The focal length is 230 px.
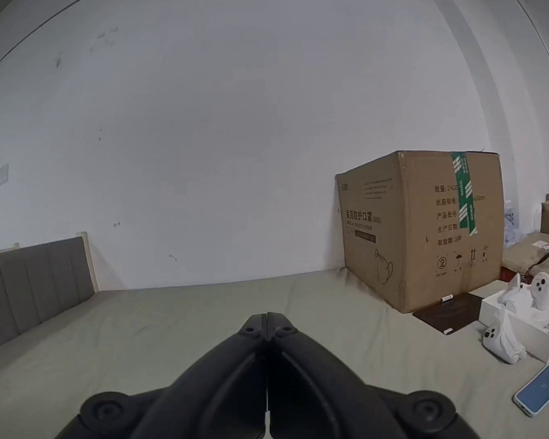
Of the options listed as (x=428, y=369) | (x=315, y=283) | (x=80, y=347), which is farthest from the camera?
(x=315, y=283)

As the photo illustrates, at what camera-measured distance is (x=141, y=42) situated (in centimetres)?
107.2

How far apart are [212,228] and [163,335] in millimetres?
634

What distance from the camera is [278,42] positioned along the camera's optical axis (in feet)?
3.704

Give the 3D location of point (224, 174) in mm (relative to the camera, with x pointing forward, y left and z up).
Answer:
(1159, 257, 236)

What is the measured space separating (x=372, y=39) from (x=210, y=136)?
1.261 meters

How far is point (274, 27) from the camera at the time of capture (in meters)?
1.121

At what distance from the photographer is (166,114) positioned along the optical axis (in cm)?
111.9

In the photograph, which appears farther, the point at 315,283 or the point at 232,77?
the point at 232,77

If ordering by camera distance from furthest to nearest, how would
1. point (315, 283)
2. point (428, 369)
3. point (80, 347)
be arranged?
point (315, 283), point (80, 347), point (428, 369)

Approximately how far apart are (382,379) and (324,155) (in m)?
1.056

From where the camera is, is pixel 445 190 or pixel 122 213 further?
pixel 122 213

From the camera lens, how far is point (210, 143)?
114.5 cm

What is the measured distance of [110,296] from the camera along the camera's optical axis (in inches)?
39.73

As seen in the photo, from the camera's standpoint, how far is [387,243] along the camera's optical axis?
0.717 meters

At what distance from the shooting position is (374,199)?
2.593ft

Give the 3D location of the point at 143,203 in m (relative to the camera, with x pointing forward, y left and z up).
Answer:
(1.139, 0.724, 0.091)

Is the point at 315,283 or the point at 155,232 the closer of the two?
the point at 315,283

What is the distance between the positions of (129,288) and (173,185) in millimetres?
680

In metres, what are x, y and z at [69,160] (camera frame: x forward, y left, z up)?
(1.085, 1.345, 0.395)

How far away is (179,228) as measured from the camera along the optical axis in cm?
116.0

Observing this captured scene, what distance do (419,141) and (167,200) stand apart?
59.81 inches

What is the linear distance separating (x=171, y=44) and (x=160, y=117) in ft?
1.743
